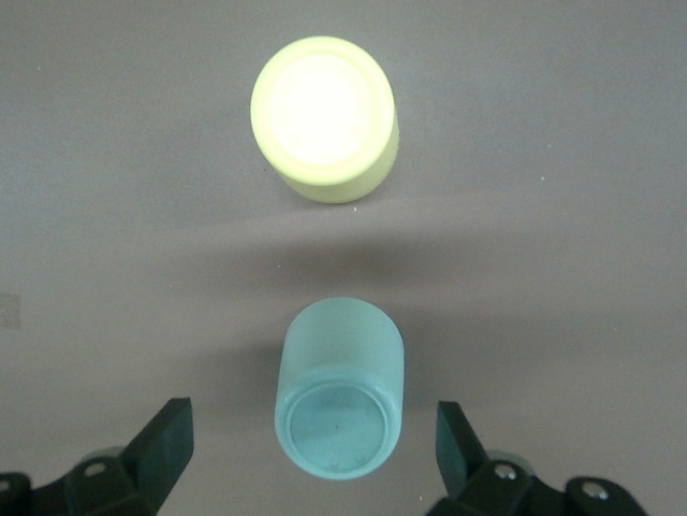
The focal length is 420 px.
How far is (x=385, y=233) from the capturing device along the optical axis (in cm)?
24.9

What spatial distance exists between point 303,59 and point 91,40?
16.0 cm

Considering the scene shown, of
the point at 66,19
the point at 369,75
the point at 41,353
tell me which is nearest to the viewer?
the point at 369,75

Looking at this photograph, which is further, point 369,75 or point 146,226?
point 146,226

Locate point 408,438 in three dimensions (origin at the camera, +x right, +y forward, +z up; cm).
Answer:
(4.1, 27.0, -11.6)

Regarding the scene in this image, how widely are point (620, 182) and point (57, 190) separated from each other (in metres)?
0.34

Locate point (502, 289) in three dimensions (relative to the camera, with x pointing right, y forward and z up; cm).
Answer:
(9.5, 25.2, -1.8)

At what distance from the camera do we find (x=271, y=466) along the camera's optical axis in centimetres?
27.7

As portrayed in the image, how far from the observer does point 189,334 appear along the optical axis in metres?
0.26

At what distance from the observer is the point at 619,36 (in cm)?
22.8

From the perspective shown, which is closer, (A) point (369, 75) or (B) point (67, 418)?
(A) point (369, 75)

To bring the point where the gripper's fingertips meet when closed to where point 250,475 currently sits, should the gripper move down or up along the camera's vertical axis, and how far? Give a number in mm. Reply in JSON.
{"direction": "down", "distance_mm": 86}

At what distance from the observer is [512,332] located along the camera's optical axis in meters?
0.26

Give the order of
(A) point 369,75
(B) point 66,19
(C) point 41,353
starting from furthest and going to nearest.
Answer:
(C) point 41,353 → (B) point 66,19 → (A) point 369,75

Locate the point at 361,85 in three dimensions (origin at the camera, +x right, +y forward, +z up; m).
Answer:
(0.006, 0.157, 0.066)

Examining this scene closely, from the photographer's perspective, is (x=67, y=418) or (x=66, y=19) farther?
(x=67, y=418)

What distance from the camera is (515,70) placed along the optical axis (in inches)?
9.14

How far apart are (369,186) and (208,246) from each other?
107mm

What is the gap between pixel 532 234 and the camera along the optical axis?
9.70 inches

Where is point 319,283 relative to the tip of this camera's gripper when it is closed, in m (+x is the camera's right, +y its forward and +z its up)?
(-0.006, 0.092, 0.045)

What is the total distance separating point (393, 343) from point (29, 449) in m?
0.26

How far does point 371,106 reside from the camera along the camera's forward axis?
0.16 metres

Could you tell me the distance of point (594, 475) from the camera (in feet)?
0.89

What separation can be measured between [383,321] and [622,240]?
0.492ft

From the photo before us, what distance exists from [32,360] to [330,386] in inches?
8.60

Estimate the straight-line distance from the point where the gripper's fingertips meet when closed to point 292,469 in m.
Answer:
0.14

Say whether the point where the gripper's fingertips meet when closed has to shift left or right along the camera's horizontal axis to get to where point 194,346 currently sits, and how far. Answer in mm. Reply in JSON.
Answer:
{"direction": "left", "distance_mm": 86}
